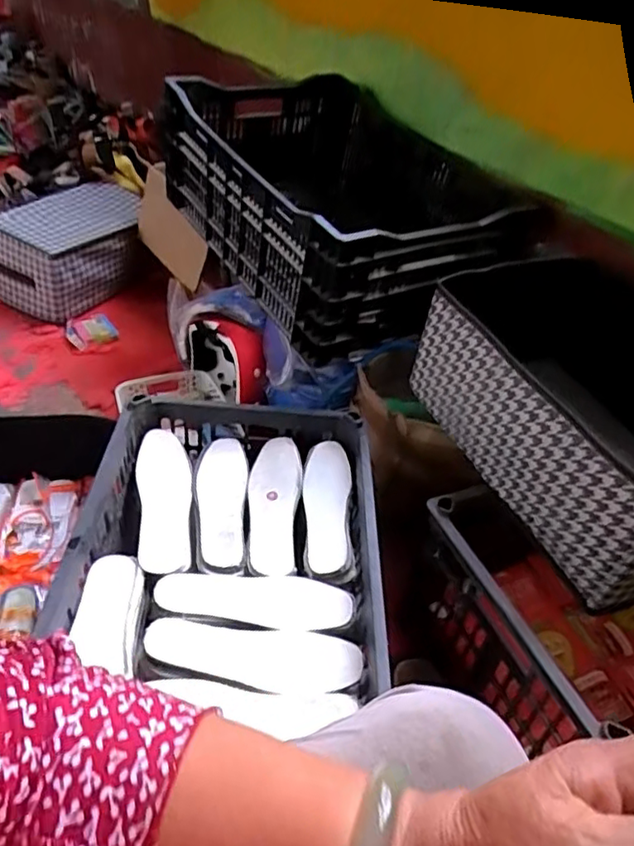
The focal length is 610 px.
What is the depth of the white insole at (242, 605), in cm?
69.7
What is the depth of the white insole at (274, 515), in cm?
80.5
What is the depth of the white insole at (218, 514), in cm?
80.4
